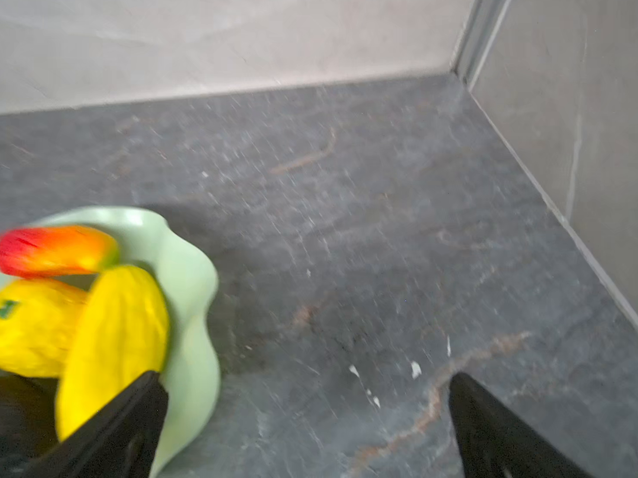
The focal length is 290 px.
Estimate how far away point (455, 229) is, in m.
0.291
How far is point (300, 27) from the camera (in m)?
0.407
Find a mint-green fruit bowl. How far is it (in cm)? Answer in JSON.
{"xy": [152, 248], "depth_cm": 24.0}
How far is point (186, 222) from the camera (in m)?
0.305
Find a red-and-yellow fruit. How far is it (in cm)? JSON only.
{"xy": [49, 250], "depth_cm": 20.4}
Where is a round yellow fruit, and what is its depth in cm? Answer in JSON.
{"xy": [23, 325], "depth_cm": 18.8}
